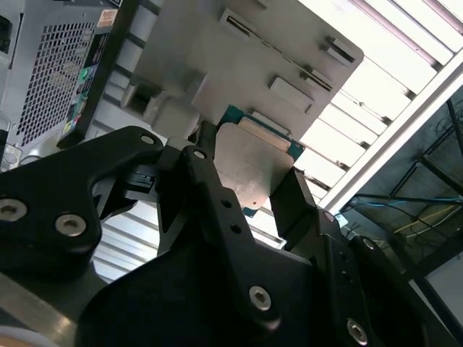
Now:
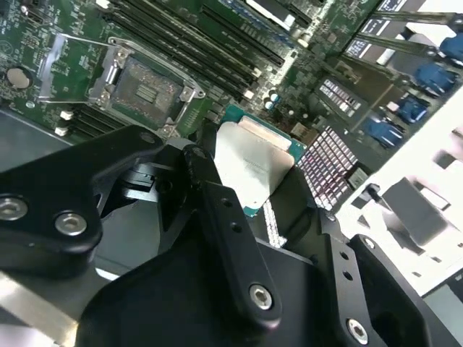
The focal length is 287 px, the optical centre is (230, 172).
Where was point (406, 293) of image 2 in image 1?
on the gripper
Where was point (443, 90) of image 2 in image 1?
out of view
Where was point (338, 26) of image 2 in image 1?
out of view
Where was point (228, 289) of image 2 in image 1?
on the gripper
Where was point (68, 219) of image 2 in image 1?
on the gripper
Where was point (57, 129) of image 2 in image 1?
out of view
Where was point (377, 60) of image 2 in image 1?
out of view
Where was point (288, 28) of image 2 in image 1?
out of view
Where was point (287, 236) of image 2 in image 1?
on the gripper
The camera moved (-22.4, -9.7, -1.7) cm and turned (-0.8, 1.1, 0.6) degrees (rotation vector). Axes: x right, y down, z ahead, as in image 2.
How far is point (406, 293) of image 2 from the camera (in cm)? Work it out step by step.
In image 1: it moves with the camera, so can't triangulate
Depth ≈ 9.1 cm
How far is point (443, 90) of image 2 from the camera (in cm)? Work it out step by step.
In image 1: out of view, so can't triangulate
Depth ≈ 16.3 cm
